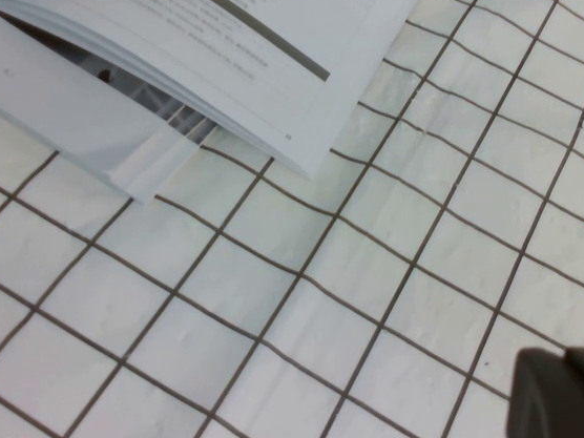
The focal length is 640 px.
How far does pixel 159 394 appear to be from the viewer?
295mm

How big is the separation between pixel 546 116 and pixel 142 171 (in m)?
0.252

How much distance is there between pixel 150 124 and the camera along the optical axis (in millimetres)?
347

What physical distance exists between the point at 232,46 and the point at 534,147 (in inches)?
7.55

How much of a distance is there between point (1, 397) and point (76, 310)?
48mm

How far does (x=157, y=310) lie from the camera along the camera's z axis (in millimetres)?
312

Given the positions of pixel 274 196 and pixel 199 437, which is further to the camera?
pixel 274 196

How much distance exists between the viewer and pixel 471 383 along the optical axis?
1.040 feet

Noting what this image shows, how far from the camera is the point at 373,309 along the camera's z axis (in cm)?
32.7

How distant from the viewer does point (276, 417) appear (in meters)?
0.297

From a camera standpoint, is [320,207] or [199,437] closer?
[199,437]

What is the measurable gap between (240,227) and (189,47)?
0.343ft

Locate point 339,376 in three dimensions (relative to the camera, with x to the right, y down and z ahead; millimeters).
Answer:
(23, 77, 309)

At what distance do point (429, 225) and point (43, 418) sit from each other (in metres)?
0.216

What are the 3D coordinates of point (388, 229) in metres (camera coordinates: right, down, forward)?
(0.053, 0.006, 0.349)

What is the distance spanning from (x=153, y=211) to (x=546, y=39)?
291 millimetres

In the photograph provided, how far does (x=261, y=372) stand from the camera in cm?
30.5

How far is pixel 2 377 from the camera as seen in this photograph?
290 mm

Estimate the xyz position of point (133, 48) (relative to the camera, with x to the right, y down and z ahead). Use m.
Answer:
(-0.084, -0.091, 0.344)

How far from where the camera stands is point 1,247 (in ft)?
1.037
